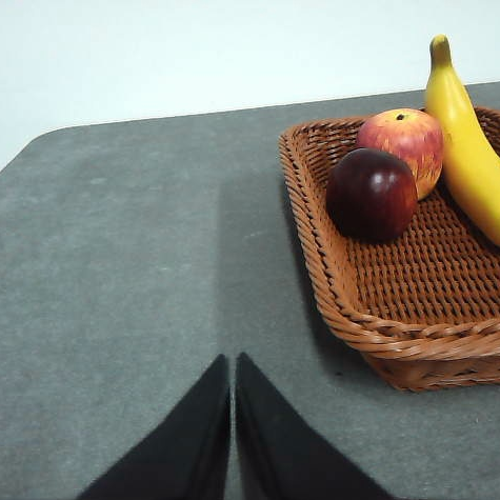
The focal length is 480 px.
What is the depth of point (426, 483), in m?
0.21
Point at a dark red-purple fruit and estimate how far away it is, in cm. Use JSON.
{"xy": [371, 192], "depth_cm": 32.6}
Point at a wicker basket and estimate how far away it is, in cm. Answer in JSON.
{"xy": [443, 310], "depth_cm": 28.8}
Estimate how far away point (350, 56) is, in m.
0.67
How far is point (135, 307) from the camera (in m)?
0.34
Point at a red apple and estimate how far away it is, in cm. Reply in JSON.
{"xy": [408, 134], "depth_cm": 35.9}
